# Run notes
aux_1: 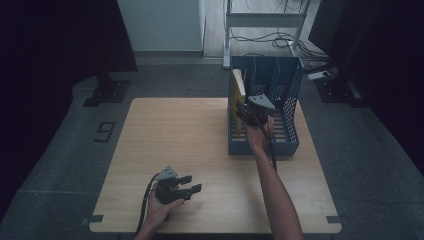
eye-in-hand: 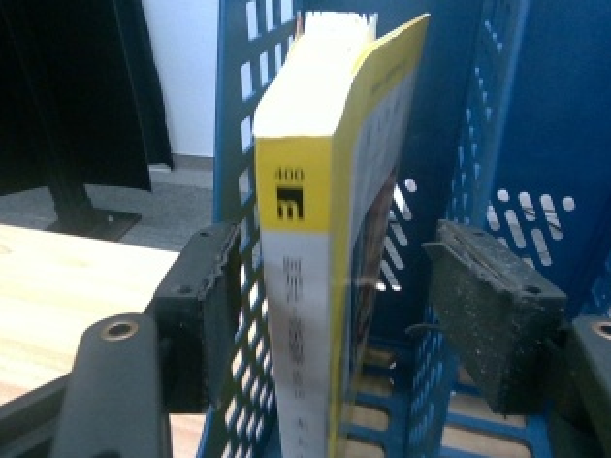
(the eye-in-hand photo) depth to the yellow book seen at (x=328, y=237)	8.4 cm
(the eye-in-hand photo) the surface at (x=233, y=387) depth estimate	17.9 cm
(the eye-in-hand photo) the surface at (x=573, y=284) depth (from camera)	24.0 cm
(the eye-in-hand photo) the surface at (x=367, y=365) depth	29.6 cm
